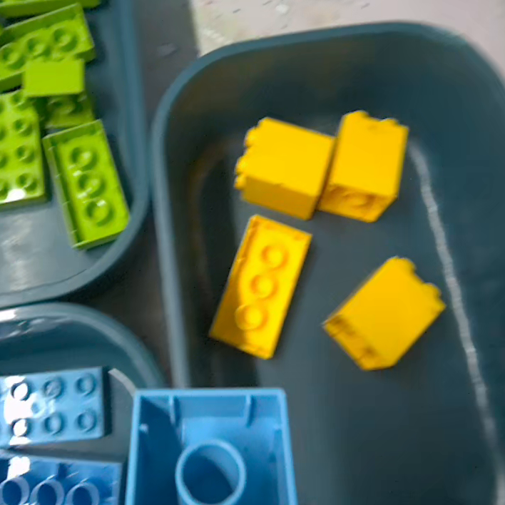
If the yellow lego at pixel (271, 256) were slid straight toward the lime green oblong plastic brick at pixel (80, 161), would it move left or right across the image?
Left.
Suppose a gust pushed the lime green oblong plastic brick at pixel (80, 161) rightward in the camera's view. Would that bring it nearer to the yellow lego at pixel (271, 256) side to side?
Yes.
